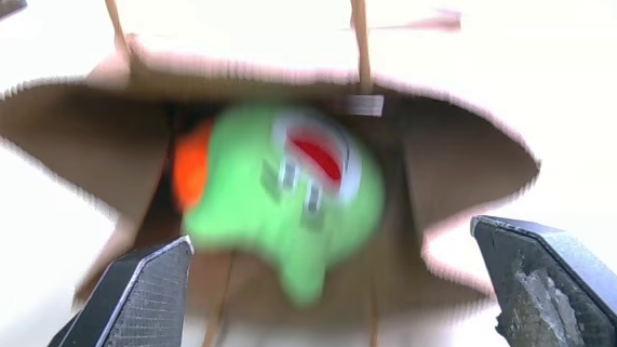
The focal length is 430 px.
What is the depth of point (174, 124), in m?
0.185
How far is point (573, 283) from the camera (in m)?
0.067
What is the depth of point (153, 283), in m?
0.081
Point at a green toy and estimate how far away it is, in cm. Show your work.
Position in the image: (273, 181)
Edges: (183, 138), (364, 241)
Apparent size = √((364 - 183)² + (241 - 138)²) = 208 px
Actual size ≈ 9.1 cm
Distance = focal length × actual size / apparent size = 430 × 9.1 / 208 = 18.8 cm
